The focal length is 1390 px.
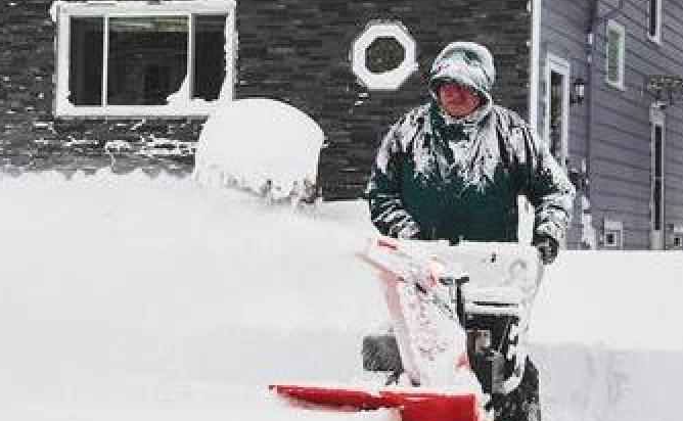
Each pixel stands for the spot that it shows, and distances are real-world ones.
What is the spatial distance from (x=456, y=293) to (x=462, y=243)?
280 millimetres

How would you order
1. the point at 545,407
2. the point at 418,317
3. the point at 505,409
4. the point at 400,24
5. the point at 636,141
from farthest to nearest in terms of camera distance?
1. the point at 636,141
2. the point at 400,24
3. the point at 545,407
4. the point at 505,409
5. the point at 418,317

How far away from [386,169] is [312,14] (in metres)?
11.8

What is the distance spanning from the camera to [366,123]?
16859mm

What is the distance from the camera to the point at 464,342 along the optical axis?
465 centimetres

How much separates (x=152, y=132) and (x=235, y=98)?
45.9 inches

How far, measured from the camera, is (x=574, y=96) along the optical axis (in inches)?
710

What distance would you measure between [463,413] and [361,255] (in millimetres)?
564

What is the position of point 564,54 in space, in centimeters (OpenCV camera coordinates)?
(277, -194, 1753)

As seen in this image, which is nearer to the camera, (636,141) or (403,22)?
(403,22)

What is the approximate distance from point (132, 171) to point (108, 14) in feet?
6.71

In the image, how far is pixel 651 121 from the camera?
73.8 ft

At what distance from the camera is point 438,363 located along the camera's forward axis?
4421 mm

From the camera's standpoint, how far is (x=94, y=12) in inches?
700

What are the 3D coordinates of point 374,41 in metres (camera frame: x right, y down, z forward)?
(0.40, -2.03, 16.83)

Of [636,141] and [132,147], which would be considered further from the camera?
[636,141]

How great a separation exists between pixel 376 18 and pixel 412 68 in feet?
2.51

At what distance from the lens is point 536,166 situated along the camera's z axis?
5.39m

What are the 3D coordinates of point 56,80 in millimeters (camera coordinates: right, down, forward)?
(-3683, -1688, 17889)

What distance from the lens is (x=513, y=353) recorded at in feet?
16.7

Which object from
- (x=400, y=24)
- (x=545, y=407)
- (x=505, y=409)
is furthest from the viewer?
(x=400, y=24)

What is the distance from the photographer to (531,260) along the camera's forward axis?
5040mm

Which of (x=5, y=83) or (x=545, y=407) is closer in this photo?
(x=545, y=407)
